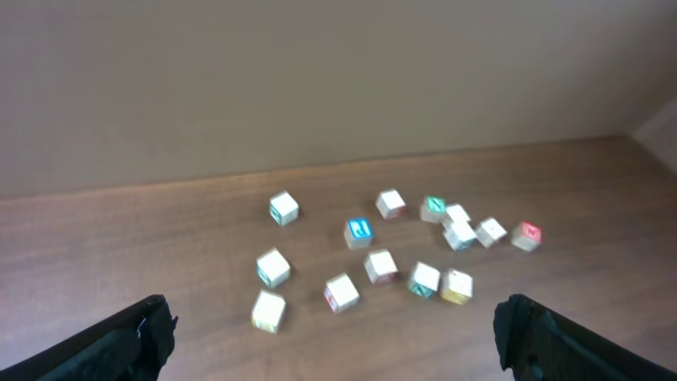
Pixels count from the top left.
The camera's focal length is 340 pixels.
[request] If the photo is flipped horizontally, on which side of the bee cube at (424,276) would the pale wooden cube at (269,307) appear: left or right?
[reply] Right
[request] To bring the bee cube at (424,276) horizontally closer to the pale wooden cube at (269,307), is moving it leftward in the image the wrong way?
[reply] No
